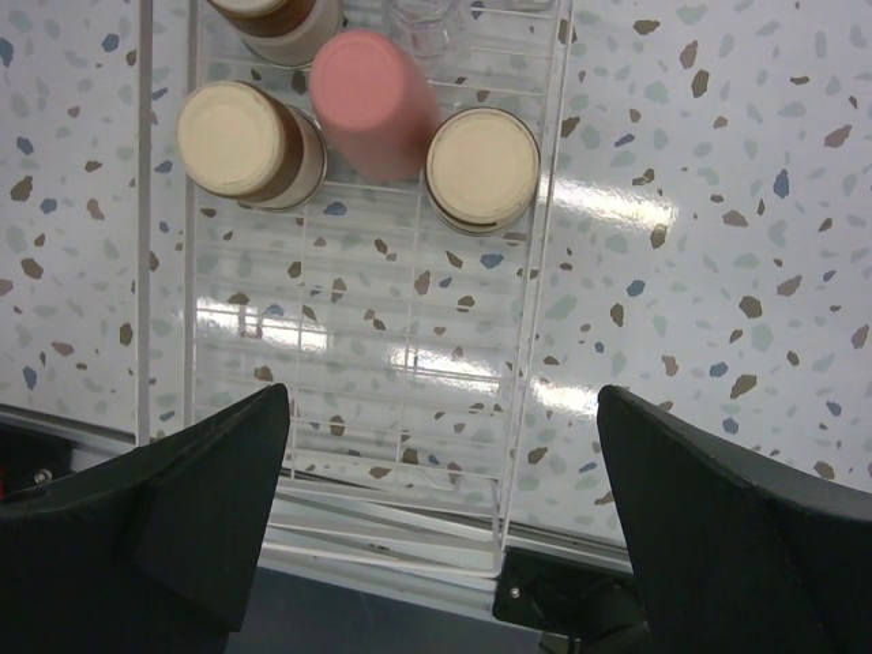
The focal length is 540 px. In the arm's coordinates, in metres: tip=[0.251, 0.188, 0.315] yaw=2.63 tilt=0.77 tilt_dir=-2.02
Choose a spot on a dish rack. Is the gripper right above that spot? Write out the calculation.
Dish rack: at (391, 319)
Going straight down, the gripper lands at: (467, 318)
Offset right in the picture ~ -0.064 m
Offset up in the picture ~ -0.001 m
Picture right, in the arm's axes = (cos(yaw), sin(yaw)) = (cos(2.63), sin(2.63)) = (-0.872, 0.490)
Picture up, in the arm's axes = (-sin(yaw), cos(yaw)) = (-0.490, -0.872)
Move = offset right * picture right + offset up * picture up = -0.064 * (-0.872, 0.490) + (-0.001) * (-0.490, -0.872) = (0.056, -0.030) m
New position = tip + move = (0.251, 0.188) + (0.056, -0.030) = (0.307, 0.158) m
Distance to move = sqrt(0.056**2 + (-0.030)**2) = 0.064 m
Lined up (within 0.02 m)? 0.064 >= 0.02, so no
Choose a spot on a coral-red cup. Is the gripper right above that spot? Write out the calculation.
Coral-red cup: at (374, 101)
Going straight down, the gripper lands at: (467, 318)
Offset right in the picture ~ -0.046 m
Offset up in the picture ~ 0.127 m
Picture right, in the arm's axes = (cos(yaw), sin(yaw)) = (cos(2.63), sin(2.63)) = (-0.872, 0.490)
Picture up, in the arm's axes = (-sin(yaw), cos(yaw)) = (-0.490, -0.872)
Move = offset right * picture right + offset up * picture up = -0.046 * (-0.872, 0.490) + 0.127 * (-0.490, -0.872) = (-0.022, -0.133) m
New position = tip + move = (0.251, 0.188) + (-0.022, -0.133) = (0.229, 0.055) m
Distance to move = sqrt((-0.022)**2 + (-0.133)**2) = 0.135 m
Lined up (within 0.02 m)? 0.135 >= 0.02, so no
